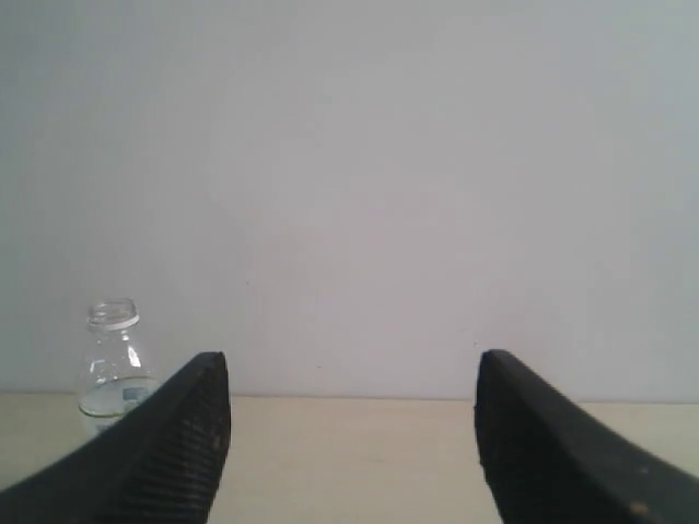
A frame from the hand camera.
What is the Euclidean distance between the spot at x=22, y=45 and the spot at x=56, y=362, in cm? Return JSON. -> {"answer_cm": 41.8}
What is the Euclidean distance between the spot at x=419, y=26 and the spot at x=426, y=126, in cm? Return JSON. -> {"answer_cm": 10.5}
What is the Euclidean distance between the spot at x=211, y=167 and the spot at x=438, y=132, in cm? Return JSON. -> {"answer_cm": 27.3}
